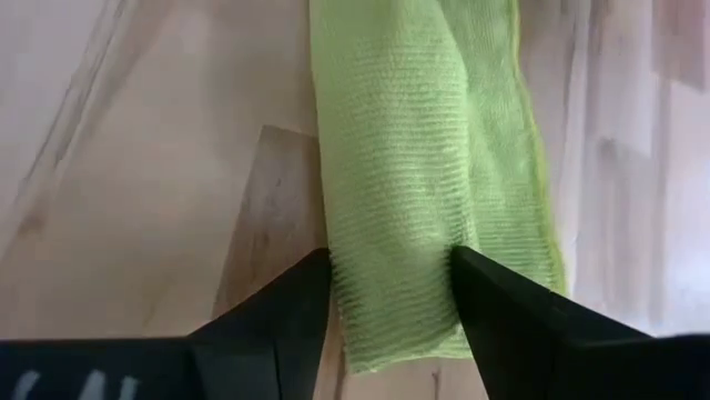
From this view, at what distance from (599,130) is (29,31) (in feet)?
0.687

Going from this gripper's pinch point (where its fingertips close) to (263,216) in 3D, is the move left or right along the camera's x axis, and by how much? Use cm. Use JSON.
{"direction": "left", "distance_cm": 3.8}

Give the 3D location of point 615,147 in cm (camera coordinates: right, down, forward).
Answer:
(11.9, -2.5, 16.5)

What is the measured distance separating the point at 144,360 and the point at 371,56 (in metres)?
0.101

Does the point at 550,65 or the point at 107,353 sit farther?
the point at 550,65

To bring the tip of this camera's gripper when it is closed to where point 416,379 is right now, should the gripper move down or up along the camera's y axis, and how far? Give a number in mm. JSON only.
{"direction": "down", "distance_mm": 39}

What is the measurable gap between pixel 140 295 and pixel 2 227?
35mm

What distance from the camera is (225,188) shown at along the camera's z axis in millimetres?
106

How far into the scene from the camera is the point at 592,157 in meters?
0.159

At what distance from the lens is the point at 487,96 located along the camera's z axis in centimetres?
13.7

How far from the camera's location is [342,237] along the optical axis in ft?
0.349

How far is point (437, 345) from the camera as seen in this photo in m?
0.102

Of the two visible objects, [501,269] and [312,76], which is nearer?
[501,269]

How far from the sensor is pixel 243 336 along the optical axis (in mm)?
58

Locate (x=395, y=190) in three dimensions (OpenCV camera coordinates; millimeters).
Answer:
(11, -3, 105)

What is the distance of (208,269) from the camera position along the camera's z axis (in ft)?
0.331

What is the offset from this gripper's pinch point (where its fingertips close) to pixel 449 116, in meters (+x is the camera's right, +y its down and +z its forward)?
(0.019, -0.046, 0.006)

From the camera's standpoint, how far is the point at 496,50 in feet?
0.457

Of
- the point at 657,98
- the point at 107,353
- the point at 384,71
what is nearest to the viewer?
the point at 107,353

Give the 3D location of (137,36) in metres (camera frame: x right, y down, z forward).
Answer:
(-0.064, -0.048, 0.103)

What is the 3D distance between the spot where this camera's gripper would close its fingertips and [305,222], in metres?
0.029

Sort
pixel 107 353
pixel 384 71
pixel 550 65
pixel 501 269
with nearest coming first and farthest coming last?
pixel 107 353 < pixel 501 269 < pixel 384 71 < pixel 550 65

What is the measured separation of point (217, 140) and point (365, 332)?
7.0 centimetres

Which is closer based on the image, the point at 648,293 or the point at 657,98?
the point at 648,293

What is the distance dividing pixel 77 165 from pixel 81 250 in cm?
2.2

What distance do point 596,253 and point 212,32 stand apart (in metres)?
0.169

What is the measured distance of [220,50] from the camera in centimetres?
11.1
